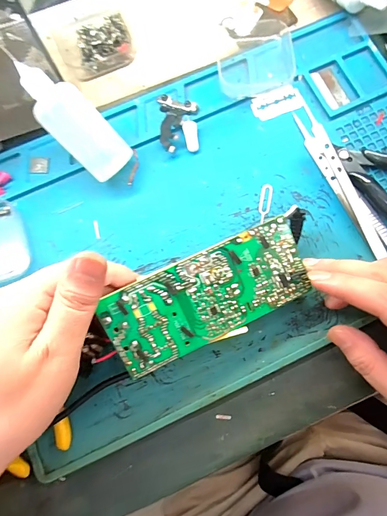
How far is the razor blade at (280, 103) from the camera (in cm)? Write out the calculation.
Opposite edges: (252, 112), (301, 94)
Physical span ~ 4.4 cm
Apparent span = sqrt((301 - 252)**2 + (112 - 94)**2) = 52 px
Focal length ~ 340 px
Depth = focal length * physical span / apparent span = 340 * 4.4 / 52 = 28.8 cm
